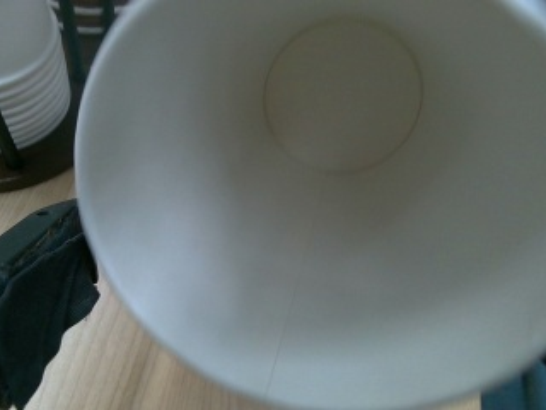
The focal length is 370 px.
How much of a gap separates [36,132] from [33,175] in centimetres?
2.1

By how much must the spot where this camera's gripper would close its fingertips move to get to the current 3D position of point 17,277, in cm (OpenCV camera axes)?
(-3.8, 0.4, -6.0)

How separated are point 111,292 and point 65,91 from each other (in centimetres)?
10.6

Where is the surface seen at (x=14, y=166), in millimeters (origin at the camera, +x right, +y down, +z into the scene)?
(-126, -19, 169)

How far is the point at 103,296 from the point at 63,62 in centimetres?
11.7

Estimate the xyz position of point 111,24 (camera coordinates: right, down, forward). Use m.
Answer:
(-0.098, -0.109, 0.215)

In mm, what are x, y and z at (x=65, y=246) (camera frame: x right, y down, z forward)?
(-37, 8, 63)

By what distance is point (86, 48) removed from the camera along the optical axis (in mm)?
218

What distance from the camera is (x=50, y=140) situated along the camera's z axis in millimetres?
182

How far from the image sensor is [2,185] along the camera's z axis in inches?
6.66

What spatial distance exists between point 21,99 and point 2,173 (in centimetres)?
4.1

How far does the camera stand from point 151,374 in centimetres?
16.3

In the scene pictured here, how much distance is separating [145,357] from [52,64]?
141 millimetres

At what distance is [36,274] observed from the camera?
0.057 metres

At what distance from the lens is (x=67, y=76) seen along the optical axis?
0.187 metres

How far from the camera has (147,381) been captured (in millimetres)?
162

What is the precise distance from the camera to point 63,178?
188 millimetres

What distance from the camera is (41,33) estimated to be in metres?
0.147
